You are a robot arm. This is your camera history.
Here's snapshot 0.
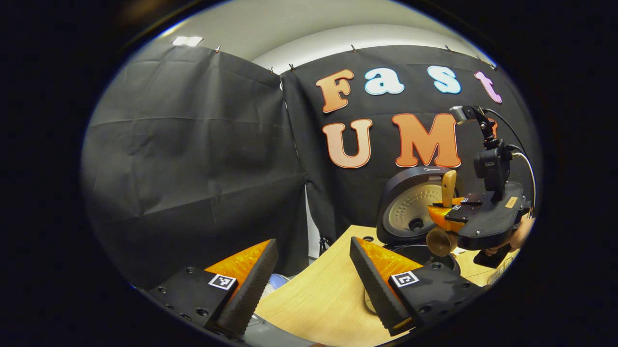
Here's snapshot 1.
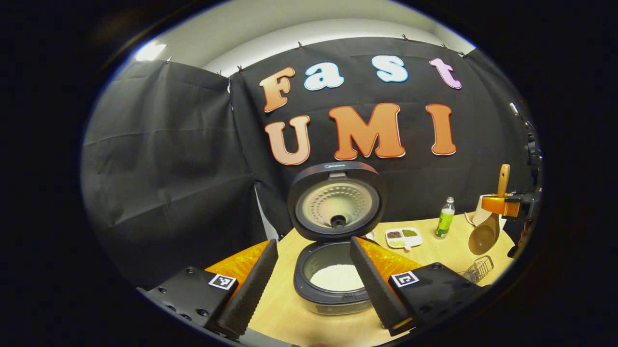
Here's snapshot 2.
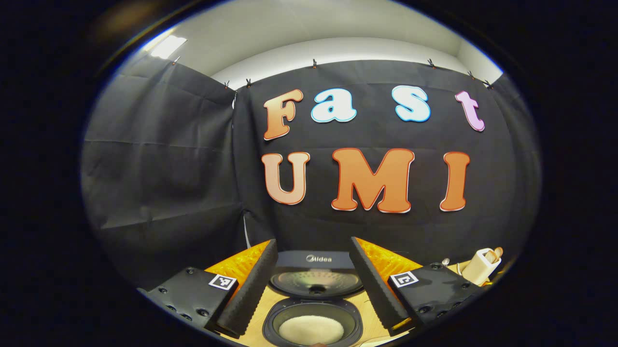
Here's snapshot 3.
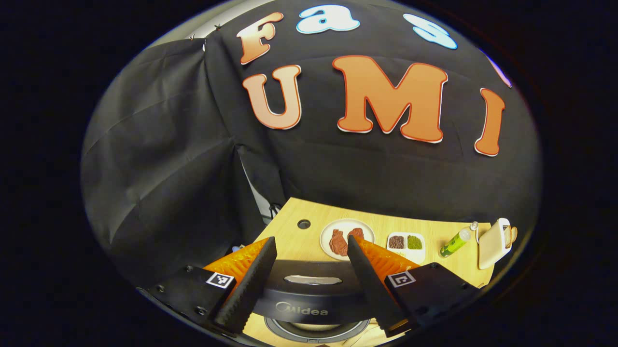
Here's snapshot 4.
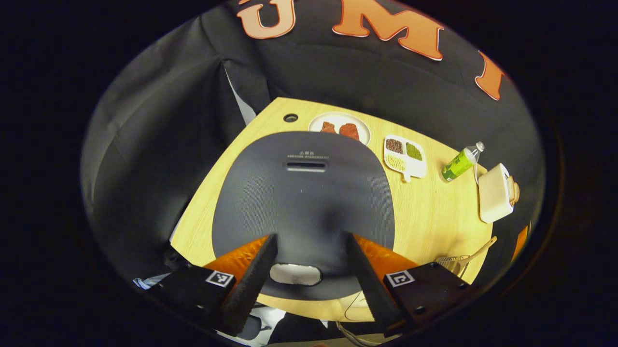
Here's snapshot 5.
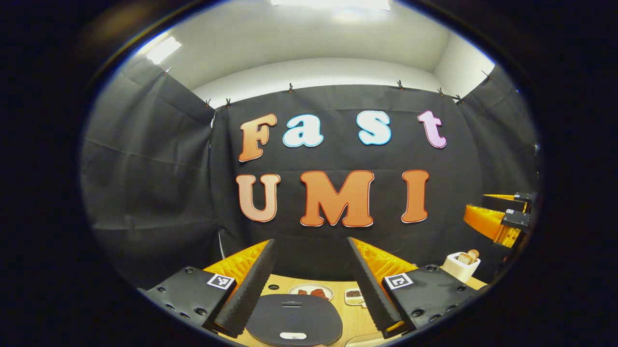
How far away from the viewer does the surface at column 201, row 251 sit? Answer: 0.717m
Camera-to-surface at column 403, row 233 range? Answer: 0.619m
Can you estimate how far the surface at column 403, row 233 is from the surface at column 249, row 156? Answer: 1.039m
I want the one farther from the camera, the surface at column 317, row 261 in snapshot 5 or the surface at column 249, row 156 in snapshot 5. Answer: the surface at column 249, row 156 in snapshot 5
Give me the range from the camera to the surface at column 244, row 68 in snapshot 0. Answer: 0.694m
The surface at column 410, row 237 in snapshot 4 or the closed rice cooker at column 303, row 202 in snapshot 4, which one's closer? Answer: the closed rice cooker at column 303, row 202 in snapshot 4
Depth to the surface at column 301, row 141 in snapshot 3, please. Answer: 0.646m
